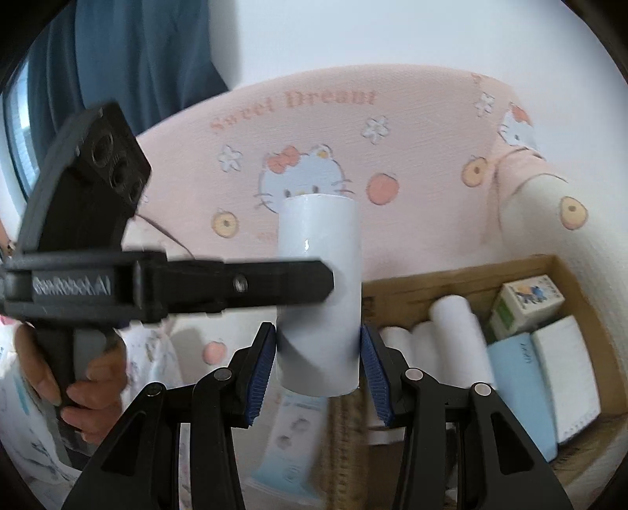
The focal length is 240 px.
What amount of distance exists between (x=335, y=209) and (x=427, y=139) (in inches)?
13.93

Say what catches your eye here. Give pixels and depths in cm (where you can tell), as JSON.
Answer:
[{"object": "small printed carton", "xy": [526, 302]}, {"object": "open cardboard box", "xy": [565, 282]}, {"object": "white pack", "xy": [569, 373]}, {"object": "white cardboard tube", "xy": [319, 346], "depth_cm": 11.2}, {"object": "pink cloth", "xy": [412, 157], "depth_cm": 38.2}, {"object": "light blue pack", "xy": [514, 377]}]

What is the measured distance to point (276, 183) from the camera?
0.446 meters

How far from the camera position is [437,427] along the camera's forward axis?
0.050 m

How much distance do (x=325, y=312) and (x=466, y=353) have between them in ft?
0.496

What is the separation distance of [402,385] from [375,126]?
0.423 meters

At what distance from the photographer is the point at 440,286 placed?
0.231m

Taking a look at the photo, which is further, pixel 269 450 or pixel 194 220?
pixel 194 220

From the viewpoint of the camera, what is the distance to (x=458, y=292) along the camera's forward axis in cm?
23.2

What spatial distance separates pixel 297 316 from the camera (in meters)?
0.115

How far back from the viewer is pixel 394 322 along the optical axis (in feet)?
0.810

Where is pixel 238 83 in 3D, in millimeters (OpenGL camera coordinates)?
(-174, 407, -426)

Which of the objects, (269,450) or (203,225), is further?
(203,225)

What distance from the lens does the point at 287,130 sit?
39.9 cm

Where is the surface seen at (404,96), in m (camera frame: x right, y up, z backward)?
(0.156, 0.283, -0.326)

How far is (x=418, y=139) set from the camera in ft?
1.181

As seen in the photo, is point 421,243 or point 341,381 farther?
point 421,243

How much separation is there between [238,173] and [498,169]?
0.484 meters
